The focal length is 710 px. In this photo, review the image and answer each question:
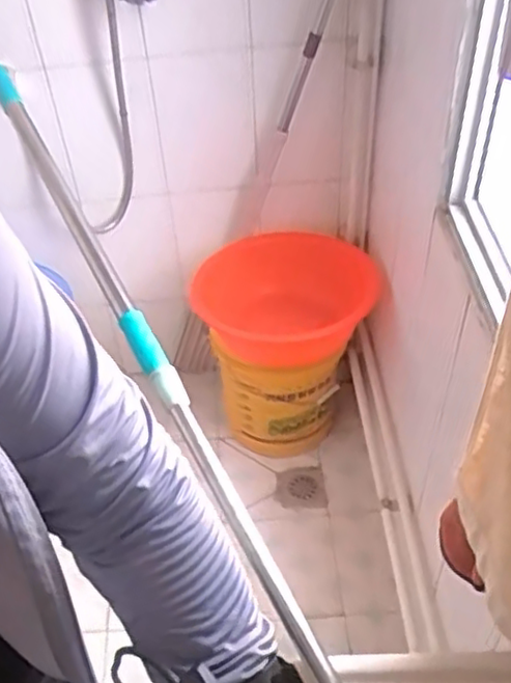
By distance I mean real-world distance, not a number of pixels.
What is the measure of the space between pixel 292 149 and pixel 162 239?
339mm

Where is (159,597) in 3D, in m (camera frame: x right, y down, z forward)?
(-0.054, 0.143, 0.383)

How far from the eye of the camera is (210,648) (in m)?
0.383

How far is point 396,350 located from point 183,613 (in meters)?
1.269

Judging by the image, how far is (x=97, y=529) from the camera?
1.216 feet

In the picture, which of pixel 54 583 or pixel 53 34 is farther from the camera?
pixel 53 34

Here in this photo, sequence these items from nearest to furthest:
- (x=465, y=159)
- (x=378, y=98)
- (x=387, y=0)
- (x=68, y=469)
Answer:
(x=68, y=469) < (x=465, y=159) < (x=387, y=0) < (x=378, y=98)

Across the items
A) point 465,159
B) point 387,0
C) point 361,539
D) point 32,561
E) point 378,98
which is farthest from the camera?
point 361,539

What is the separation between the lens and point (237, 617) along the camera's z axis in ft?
1.300

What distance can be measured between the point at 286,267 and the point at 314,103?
1.059ft

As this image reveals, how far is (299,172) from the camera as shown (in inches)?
61.15

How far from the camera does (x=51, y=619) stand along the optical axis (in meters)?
0.275

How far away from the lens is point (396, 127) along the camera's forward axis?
1.284 m

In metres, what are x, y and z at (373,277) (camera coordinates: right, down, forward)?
(0.234, -0.124, 1.439)

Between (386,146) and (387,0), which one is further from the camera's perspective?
(386,146)

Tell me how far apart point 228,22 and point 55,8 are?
303 mm

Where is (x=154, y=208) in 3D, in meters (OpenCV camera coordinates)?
(-0.220, -0.286, 1.559)

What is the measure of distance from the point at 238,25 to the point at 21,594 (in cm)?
122.4

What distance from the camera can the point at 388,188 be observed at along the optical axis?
1.407 m

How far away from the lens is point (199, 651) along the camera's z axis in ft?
1.255

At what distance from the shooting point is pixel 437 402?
5.022 feet

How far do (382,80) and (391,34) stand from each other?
86 millimetres

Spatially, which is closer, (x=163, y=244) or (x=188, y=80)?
(x=188, y=80)
